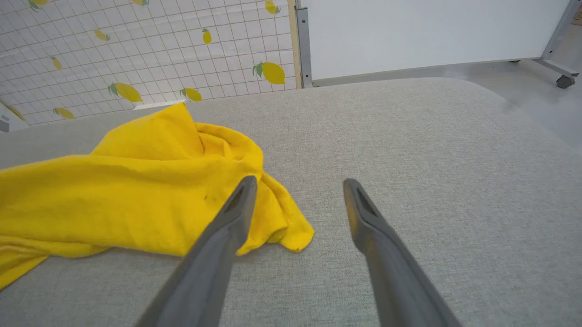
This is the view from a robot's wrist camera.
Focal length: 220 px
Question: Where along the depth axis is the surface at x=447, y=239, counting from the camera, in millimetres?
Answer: 163mm.

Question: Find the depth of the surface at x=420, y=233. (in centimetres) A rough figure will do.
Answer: 17cm.

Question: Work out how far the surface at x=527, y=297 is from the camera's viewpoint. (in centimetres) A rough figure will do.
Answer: 13cm.

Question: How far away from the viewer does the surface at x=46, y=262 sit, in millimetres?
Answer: 187mm.

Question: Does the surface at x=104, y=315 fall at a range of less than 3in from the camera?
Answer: No.

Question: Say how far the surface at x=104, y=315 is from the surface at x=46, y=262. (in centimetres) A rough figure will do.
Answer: 10cm.

